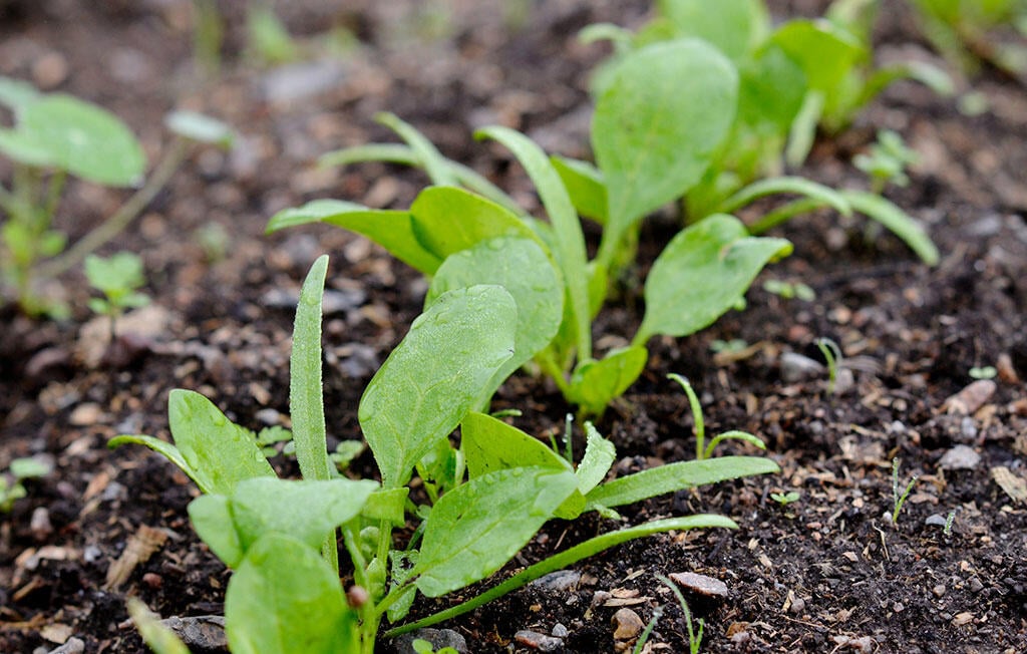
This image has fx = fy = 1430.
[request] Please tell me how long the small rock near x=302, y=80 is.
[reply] ~0.025 meters
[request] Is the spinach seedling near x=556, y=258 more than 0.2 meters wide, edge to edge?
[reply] no
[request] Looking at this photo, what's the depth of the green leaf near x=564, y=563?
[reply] ~0.220 meters
